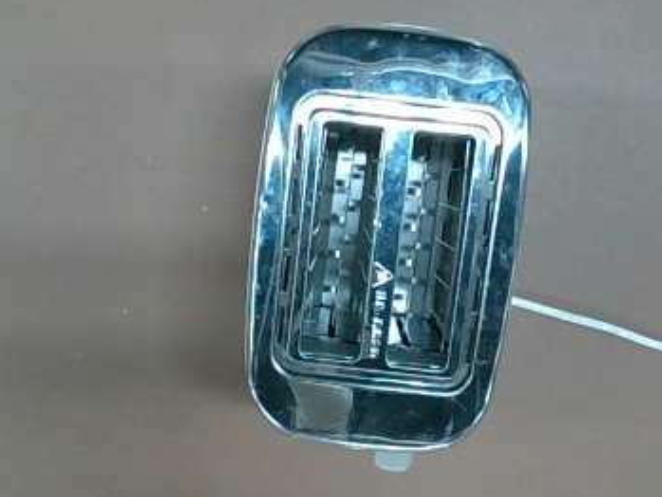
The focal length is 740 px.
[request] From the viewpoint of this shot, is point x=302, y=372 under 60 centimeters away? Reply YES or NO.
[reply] YES
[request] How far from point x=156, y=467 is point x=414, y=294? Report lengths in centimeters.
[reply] 29.5 centimeters
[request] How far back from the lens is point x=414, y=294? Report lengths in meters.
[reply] 0.499 meters
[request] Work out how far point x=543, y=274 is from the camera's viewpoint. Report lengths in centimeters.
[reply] 60.7 centimeters
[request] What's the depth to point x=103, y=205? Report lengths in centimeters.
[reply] 60.9 centimeters
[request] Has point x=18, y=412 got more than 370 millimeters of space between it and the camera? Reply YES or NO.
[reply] YES
